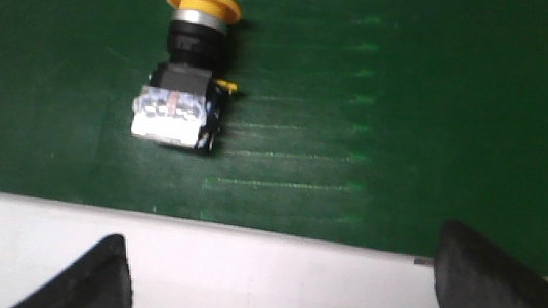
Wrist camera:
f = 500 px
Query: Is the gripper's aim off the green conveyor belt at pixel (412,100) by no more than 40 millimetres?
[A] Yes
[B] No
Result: B
